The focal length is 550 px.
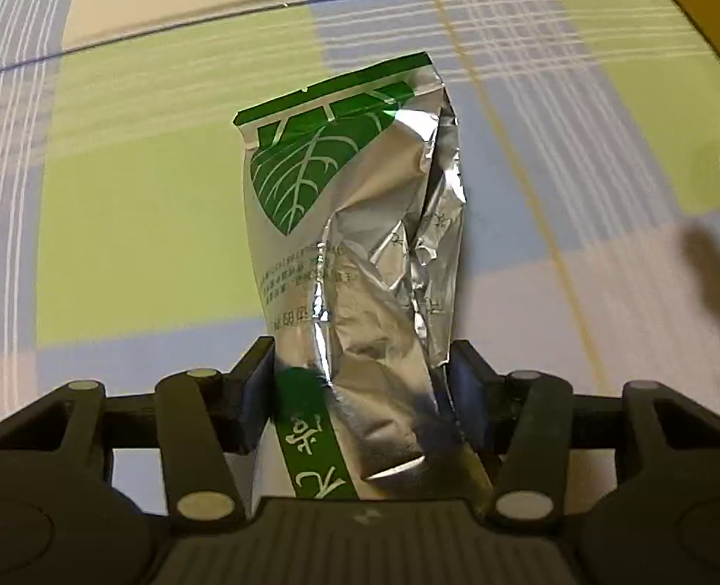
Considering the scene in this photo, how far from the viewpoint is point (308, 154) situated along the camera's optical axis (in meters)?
0.158

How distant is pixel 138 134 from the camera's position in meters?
0.232

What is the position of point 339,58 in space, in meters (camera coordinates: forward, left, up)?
(0.248, 0.010, 0.113)

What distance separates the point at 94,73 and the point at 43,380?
160mm

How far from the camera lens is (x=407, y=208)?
15.2cm

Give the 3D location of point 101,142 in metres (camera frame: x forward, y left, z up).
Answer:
(0.231, 0.124, 0.068)

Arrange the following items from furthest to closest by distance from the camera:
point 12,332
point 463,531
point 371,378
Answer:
point 12,332, point 371,378, point 463,531

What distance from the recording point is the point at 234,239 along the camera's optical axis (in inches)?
8.44

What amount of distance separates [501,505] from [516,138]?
0.202m

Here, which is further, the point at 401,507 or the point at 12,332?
the point at 12,332

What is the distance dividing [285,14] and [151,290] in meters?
0.161

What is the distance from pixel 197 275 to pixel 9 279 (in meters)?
0.091

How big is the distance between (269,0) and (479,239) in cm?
17.4

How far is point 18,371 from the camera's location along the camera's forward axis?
19.2 cm

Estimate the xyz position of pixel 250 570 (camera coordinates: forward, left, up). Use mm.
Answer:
(54, 12, -31)

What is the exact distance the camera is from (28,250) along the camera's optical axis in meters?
0.211

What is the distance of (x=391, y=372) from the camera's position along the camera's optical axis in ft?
0.447

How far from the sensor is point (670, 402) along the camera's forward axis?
87 millimetres

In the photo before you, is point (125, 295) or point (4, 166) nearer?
point (125, 295)

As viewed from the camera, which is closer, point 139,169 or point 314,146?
point 314,146

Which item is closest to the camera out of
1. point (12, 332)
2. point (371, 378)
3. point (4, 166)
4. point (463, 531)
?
point (463, 531)

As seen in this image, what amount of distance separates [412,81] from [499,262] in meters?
0.085

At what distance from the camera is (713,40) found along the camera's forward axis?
255 mm
